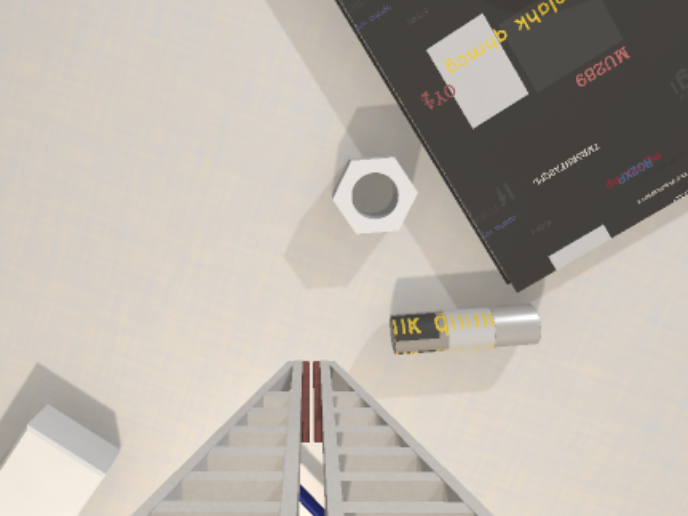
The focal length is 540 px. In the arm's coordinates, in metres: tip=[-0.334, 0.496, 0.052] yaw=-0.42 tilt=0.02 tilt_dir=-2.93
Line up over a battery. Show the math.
Battery: at (465, 329)
Spot straight below the gripper: (314, 264)
Offset right in the picture: about 0.067 m
Offset up in the picture: about -0.026 m
Picture right, in the arm's axes = (cos(yaw), sin(yaw)) = (cos(-0.42), sin(-0.42)) = (0.913, -0.408)
Picture up, in the arm's axes = (-sin(yaw), cos(yaw)) = (0.408, 0.913)
Move = offset right * picture right + offset up * picture up = 0.067 * (0.913, -0.408) + (-0.026) * (0.408, 0.913) = (0.051, -0.051) m
Goal = tip + move = (-0.334, 0.496) + (0.051, -0.051) = (-0.283, 0.445) m
Length of the move = sqrt(0.051^2 + (-0.051)^2) = 0.072 m
Already lined up (within 0.02 m)? 0.072 >= 0.02, so no
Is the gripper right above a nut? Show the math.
Nut: at (383, 216)
Spot straight below the gripper: (314, 264)
Offset right in the picture: about 0.031 m
Offset up in the picture: about 0.026 m
Picture right, in the arm's axes = (cos(yaw), sin(yaw)) = (cos(-0.42), sin(-0.42)) = (0.913, -0.408)
Picture up, in the arm's axes = (-sin(yaw), cos(yaw)) = (0.408, 0.913)
Move = offset right * picture right + offset up * picture up = 0.031 * (0.913, -0.408) + 0.026 * (0.408, 0.913) = (0.039, 0.011) m
Goal = tip + move = (-0.334, 0.496) + (0.039, 0.011) = (-0.295, 0.507) m
Length of the move = sqrt(0.039^2 + 0.011^2) = 0.041 m
Lined up (within 0.02 m)? 0.041 >= 0.02, so no
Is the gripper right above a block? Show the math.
Block: at (47, 472)
Spot straight below the gripper: (314, 264)
Offset right in the picture: about -0.126 m
Offset up in the picture: about -0.096 m
Picture right, in the arm's axes = (cos(yaw), sin(yaw)) = (cos(-0.42), sin(-0.42)) = (0.913, -0.408)
Picture up, in the arm's axes = (-sin(yaw), cos(yaw)) = (0.408, 0.913)
Move = offset right * picture right + offset up * picture up = -0.126 * (0.913, -0.408) + (-0.096) * (0.408, 0.913) = (-0.154, -0.036) m
Goal = tip + move = (-0.334, 0.496) + (-0.154, -0.036) = (-0.488, 0.460) m
Length of the move = sqrt((-0.154)^2 + (-0.036)^2) = 0.158 m
Lined up (within 0.02 m)? 0.158 >= 0.02, so no
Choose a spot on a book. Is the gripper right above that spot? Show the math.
Book: at (535, 59)
Spot straight below the gripper: (314, 264)
Offset right in the picture: about 0.093 m
Offset up in the picture: about 0.091 m
Picture right, in the arm's axes = (cos(yaw), sin(yaw)) = (cos(-0.42), sin(-0.42)) = (0.913, -0.408)
Picture up, in the arm's axes = (-sin(yaw), cos(yaw)) = (0.408, 0.913)
Move = offset right * picture right + offset up * picture up = 0.093 * (0.913, -0.408) + 0.091 * (0.408, 0.913) = (0.122, 0.045) m
Goal = tip + move = (-0.334, 0.496) + (0.122, 0.045) = (-0.212, 0.541) m
Length of the move = sqrt(0.122^2 + 0.045^2) = 0.130 m
Lined up (within 0.02 m)? 0.130 >= 0.02, so no
